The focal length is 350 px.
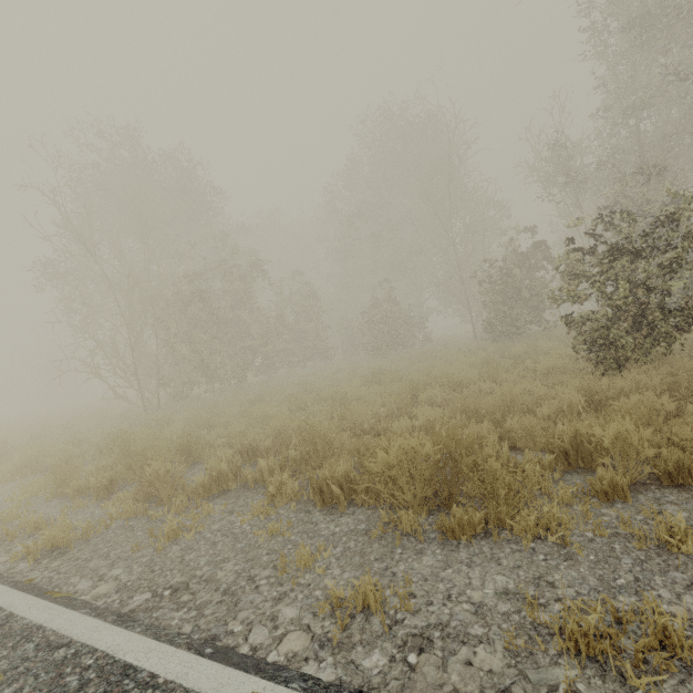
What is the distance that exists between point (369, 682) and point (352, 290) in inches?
1115

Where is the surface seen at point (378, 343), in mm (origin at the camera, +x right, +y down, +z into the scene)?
(1723, -170, 19382)

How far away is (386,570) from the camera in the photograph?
258 centimetres

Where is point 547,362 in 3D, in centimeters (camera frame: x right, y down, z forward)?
(422, 33, 745)

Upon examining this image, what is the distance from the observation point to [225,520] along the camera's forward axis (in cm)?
388

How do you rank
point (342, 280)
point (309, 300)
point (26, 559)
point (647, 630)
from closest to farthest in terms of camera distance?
point (647, 630) < point (26, 559) < point (309, 300) < point (342, 280)

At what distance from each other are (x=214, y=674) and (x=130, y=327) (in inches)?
536

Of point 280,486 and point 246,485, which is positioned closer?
point 280,486

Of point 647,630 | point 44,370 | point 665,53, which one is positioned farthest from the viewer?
point 44,370

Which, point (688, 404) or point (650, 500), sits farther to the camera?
point (688, 404)

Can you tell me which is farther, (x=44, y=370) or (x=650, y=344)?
(x=44, y=370)

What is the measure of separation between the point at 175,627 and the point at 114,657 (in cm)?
38

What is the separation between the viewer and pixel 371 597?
7.13ft

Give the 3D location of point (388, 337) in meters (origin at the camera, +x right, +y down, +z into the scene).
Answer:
(2.31, -0.54, 19.71)

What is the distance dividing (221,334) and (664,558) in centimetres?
1664

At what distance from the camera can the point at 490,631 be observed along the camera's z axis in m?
1.93

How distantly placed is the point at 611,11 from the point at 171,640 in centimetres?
1975

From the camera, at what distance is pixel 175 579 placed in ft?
9.66

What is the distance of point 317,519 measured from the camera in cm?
352

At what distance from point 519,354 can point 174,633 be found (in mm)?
10543

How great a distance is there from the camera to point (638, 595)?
1988mm

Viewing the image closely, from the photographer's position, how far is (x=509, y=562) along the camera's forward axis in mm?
2428

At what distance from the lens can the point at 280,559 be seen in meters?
2.90
